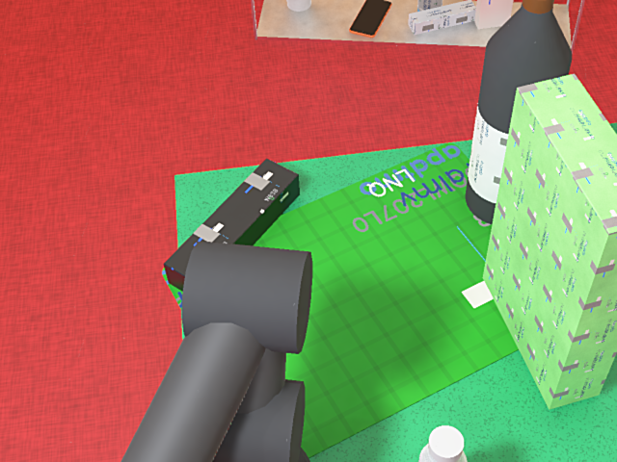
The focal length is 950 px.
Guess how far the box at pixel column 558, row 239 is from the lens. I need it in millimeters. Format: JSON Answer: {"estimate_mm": 848}
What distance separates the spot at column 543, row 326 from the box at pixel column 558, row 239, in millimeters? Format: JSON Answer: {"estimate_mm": 126}
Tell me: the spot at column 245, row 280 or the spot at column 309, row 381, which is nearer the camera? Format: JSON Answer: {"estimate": "spot at column 245, row 280"}
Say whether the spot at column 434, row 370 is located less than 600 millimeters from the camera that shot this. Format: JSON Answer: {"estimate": false}
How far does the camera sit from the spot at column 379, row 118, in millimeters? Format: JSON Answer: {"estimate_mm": 2413}
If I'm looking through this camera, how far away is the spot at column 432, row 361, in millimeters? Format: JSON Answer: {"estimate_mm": 1023}
